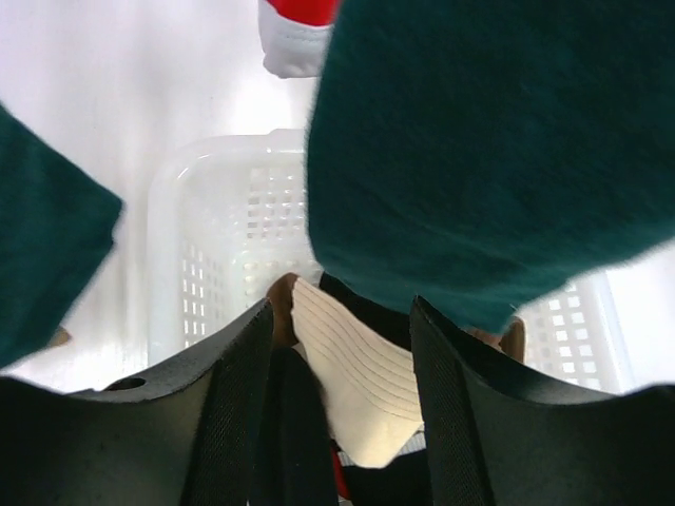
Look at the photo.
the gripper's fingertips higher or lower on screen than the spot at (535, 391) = higher
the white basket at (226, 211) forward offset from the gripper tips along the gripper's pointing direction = 11 centimeters
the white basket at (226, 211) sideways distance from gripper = 7 centimeters to the left
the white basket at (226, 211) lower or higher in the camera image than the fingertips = higher
